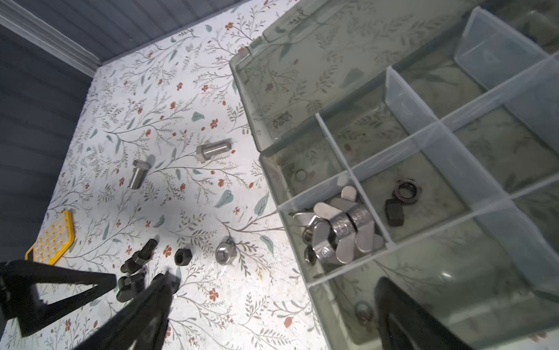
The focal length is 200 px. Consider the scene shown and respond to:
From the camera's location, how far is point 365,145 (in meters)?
0.231

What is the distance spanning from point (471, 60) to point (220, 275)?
1.136 ft

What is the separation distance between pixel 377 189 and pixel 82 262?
53.4 cm

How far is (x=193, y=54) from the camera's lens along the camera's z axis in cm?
41.2

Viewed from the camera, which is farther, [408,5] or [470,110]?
[408,5]

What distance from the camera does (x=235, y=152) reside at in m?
0.305

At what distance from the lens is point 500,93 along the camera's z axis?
0.160 metres

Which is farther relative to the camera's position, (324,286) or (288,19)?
(288,19)

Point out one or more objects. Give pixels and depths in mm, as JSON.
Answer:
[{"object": "silver nut", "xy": [225, 253], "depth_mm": 262}, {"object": "black nut", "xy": [182, 256], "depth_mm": 291}]

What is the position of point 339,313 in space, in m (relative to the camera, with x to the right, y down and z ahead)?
(0.058, 0.125, 0.203)

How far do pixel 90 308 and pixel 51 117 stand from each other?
1.757ft

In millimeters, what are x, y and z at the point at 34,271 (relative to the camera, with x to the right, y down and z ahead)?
(-218, 80, 176)

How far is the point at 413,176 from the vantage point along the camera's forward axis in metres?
0.206

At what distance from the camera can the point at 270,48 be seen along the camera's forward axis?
32.7 cm

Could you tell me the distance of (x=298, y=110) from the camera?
0.913 feet

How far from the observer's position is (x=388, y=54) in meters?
0.247

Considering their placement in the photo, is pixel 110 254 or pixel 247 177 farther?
pixel 110 254

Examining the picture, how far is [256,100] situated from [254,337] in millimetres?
288
